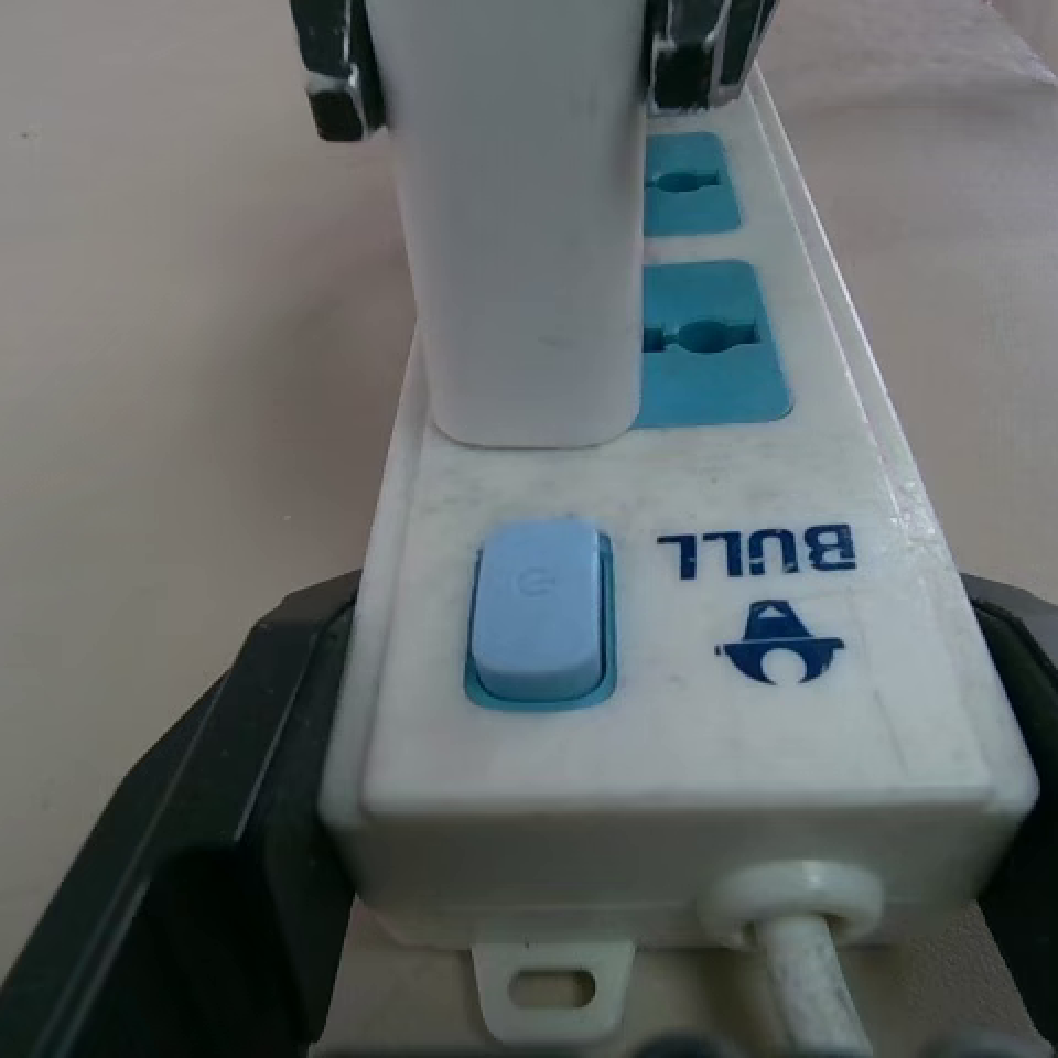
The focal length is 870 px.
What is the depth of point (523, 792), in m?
0.07
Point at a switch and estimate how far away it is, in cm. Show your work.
Position in the image: (538, 607)
Edge pixels: (475, 612), (603, 609)
Size in pixels = √((603 - 475)² + (612 - 609)²) = 128 px
Actual size ≈ 1.1 cm
Depth = focal length × actual size / size in pixels = 870 × 1.1 / 128 = 7.5 cm
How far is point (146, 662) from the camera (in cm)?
11.4
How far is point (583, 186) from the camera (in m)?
0.07
